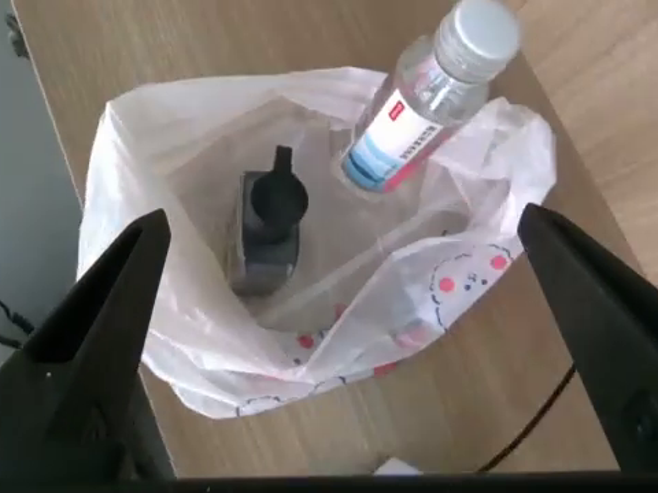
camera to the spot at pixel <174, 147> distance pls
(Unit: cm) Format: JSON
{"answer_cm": 32.6}
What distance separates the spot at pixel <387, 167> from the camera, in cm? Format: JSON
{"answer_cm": 33.2}
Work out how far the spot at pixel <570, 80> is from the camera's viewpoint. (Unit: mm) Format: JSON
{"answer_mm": 413}
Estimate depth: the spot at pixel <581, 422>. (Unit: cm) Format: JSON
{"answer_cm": 38.8}
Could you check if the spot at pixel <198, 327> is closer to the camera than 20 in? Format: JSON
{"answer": true}
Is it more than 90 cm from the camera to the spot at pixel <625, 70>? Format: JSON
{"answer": false}
